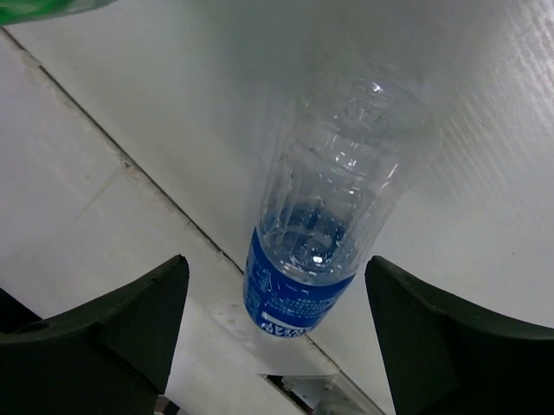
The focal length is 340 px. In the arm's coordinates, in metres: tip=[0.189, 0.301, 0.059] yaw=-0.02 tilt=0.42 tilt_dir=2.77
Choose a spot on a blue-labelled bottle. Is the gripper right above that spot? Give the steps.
Blue-labelled bottle: pixel (358, 137)
Going straight down, the gripper lands at: (327, 170)
Error right in the picture ≈ 0.016 m
Error up in the picture ≈ 0.024 m
Picture right, in the arm's axes = (cos(yaw), sin(yaw)) = (cos(-0.02), sin(-0.02)) = (1.000, -0.020)
Picture up, in the arm's axes = (-sin(yaw), cos(yaw)) = (0.020, 1.000)
Move = error right · picture right + error up · picture up = 0.016 · (1.000, -0.020) + 0.024 · (0.020, 1.000) = (0.016, 0.024) m
New position = tip + move = (0.189, 0.301) + (0.016, 0.024) = (0.205, 0.325) m
Distance to move = √(0.016² + 0.024²) = 0.029 m
Lined up (within 0.02 m)? 0.029 ≥ 0.02, so no
